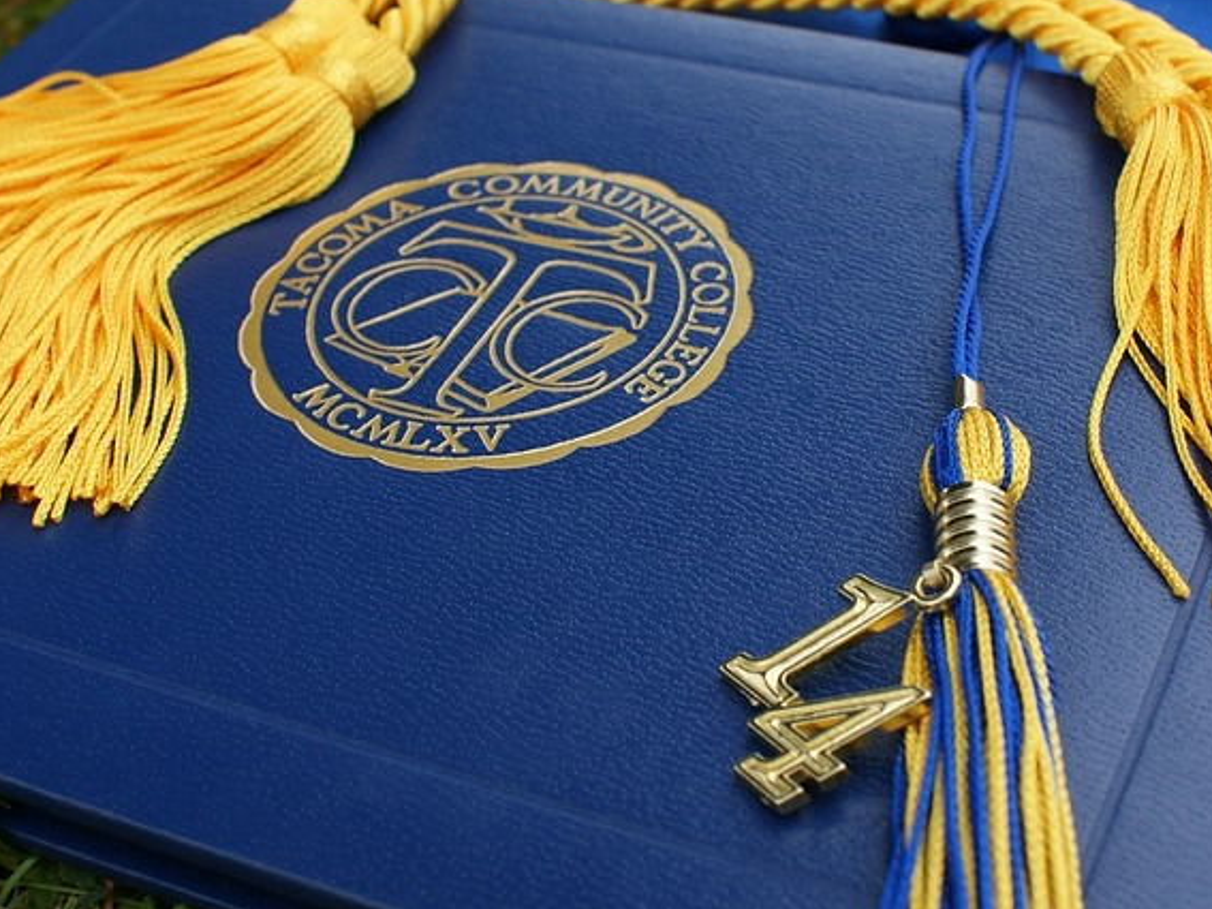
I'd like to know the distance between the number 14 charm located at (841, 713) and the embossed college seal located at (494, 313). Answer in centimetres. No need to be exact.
The real-world distance between the number 14 charm located at (841, 713) and the embossed college seal located at (494, 313) is approximately 8 cm.
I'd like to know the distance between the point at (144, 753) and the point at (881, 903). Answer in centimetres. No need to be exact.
The real-world distance between the point at (144, 753) and the point at (881, 903) is approximately 9 cm.
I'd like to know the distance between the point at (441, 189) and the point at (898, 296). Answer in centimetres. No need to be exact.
The real-world distance between the point at (441, 189) and the point at (898, 296) is approximately 7 cm.
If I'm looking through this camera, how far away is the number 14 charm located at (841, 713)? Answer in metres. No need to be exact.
The camera sees the number 14 charm located at (841, 713) at a depth of 0.29 m.
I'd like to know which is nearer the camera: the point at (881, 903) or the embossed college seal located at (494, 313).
In the depth comparison of the point at (881, 903) and the embossed college seal located at (494, 313), the closer one is the point at (881, 903).
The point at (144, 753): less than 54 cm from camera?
Yes.
